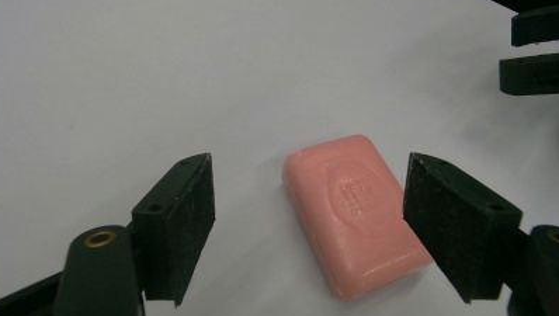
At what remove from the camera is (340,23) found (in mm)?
282

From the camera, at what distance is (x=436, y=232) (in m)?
0.085

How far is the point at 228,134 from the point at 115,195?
7.5cm

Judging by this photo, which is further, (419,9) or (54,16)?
(419,9)

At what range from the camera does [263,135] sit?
7.96 inches

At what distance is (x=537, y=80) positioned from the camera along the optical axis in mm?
185

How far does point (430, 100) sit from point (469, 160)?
0.056 m

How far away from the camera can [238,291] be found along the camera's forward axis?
14.8cm

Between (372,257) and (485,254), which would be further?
(372,257)

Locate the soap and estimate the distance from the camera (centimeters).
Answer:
(357, 212), 14.5 centimeters

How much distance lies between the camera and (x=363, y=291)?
132mm

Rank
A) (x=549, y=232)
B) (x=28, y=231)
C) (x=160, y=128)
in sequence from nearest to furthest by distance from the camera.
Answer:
(x=549, y=232) → (x=28, y=231) → (x=160, y=128)

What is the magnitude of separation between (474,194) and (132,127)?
0.191 meters

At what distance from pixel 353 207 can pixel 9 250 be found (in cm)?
17.0

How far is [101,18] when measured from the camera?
25.7 centimetres

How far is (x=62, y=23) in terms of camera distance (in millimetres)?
250

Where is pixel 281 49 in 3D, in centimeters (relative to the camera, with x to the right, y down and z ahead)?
(0.2, -9.0, 25.4)

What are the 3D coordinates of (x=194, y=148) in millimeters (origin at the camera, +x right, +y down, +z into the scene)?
(-54, -6, 192)
